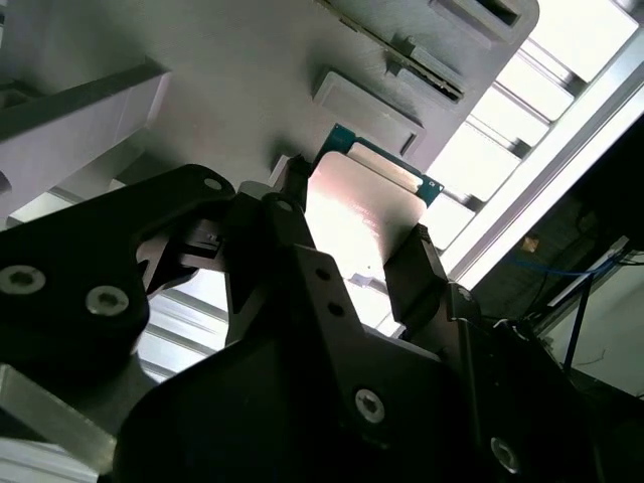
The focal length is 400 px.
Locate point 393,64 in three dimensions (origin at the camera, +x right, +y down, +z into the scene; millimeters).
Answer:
(35, -83, 190)

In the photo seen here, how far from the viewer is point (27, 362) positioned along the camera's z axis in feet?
0.189

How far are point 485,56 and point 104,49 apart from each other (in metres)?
0.186

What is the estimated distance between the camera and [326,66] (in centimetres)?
19.6

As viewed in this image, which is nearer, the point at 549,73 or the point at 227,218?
the point at 227,218

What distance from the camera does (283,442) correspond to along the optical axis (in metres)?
0.061

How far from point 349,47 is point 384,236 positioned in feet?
0.320

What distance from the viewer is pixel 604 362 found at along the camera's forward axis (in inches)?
50.56

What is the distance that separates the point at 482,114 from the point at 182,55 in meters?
0.158

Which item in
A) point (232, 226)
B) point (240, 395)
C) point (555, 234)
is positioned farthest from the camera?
point (555, 234)

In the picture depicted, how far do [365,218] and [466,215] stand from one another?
4.59 inches

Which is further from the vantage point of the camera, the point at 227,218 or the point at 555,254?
the point at 555,254

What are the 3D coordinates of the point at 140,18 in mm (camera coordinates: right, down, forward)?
(-84, -103, 185)

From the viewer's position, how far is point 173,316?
286 mm

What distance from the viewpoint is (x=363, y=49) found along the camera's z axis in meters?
0.191

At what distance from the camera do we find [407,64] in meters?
0.176

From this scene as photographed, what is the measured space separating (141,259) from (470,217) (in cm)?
20.6

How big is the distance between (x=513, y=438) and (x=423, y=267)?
0.241 ft

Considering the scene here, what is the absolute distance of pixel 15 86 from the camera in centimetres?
19.9

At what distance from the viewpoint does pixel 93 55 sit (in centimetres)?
19.4

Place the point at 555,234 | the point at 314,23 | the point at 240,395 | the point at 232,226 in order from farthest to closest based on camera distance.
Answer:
the point at 555,234, the point at 314,23, the point at 232,226, the point at 240,395

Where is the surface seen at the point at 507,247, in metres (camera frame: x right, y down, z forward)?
(0.120, 0.006, 0.254)

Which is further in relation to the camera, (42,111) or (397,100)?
(397,100)
